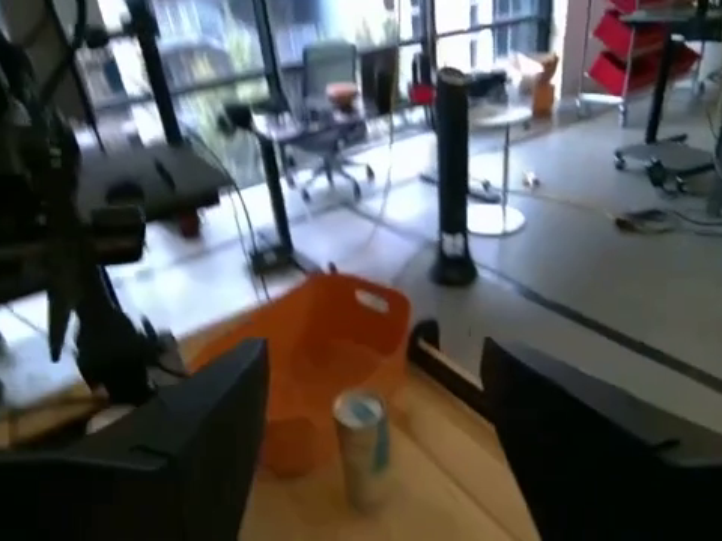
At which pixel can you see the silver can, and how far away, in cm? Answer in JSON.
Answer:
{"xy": [358, 429], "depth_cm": 46.3}

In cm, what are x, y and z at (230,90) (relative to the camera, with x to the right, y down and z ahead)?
(-93.3, -128.6, 343.3)

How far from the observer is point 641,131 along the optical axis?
14.393ft

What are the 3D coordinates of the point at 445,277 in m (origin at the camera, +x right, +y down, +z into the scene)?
(0.427, 0.034, 2.497)

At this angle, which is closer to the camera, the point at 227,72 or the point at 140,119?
the point at 140,119

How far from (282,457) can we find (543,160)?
3940 mm

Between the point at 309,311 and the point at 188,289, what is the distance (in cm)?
199.0

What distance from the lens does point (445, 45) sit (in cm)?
424.1

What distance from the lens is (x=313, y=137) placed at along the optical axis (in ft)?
8.320

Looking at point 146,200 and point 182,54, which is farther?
point 182,54

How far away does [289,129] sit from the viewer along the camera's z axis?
8.368 ft

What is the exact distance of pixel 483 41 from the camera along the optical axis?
4420mm

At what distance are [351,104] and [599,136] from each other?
2676 millimetres

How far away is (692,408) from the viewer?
5.521ft

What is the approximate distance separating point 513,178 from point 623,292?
1645 millimetres

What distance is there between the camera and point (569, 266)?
256.4cm

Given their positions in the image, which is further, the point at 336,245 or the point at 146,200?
the point at 336,245

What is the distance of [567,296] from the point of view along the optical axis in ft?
7.617
